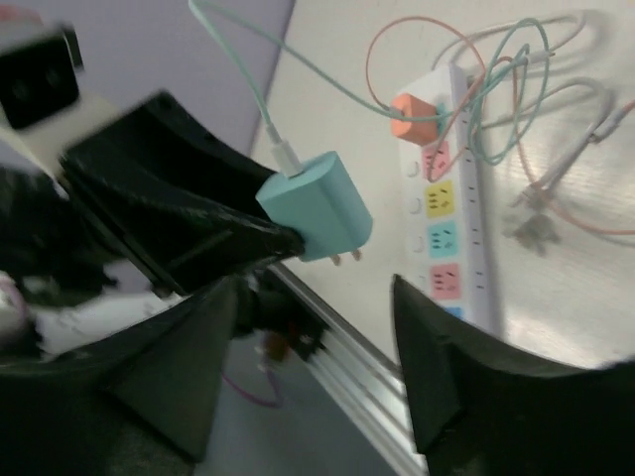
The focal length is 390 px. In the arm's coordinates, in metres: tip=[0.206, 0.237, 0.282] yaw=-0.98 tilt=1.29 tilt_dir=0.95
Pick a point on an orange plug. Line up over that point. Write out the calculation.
Orange plug: at (418, 133)
Where the gripper would land: (580, 308)
Gap right in the image ≈ -0.100 m
Gap up in the image ≈ 0.177 m
Image right, in the arm's axes = (cos(yaw), sin(yaw)) = (cos(-0.98), sin(-0.98)) = (0.557, -0.830)
Image up, in the arm's axes = (-sin(yaw), cos(yaw)) = (0.830, 0.557)
Move = gap right × image right + gap up × image up = -0.100 × (0.557, -0.830) + 0.177 × (0.830, 0.557) = (0.091, 0.182) m
Target = tip + move = (0.206, 0.237) + (0.091, 0.182) = (0.297, 0.419) m
Length of the move = √(0.091² + 0.182²) = 0.203 m
Lined up before moving (within 0.02 m)? 0.203 ≥ 0.02, so no
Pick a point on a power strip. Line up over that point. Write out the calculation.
Power strip: at (446, 250)
Where the gripper would land: (580, 308)
Gap right in the image ≈ -0.098 m
Gap up in the image ≈ 0.060 m
Image right, in the arm's axes = (cos(yaw), sin(yaw)) = (cos(-0.98), sin(-0.98)) = (0.557, -0.830)
Image up, in the arm's axes = (-sin(yaw), cos(yaw)) = (0.830, 0.557)
Move = gap right × image right + gap up × image up = -0.098 × (0.557, -0.830) + 0.060 × (0.830, 0.557) = (-0.005, 0.115) m
Target = tip + move = (0.206, 0.237) + (-0.005, 0.115) = (0.201, 0.352) m
Length of the move = √((-0.005)² + 0.115²) = 0.115 m
Lined up before moving (within 0.02 m)? 0.115 ≥ 0.02, so no
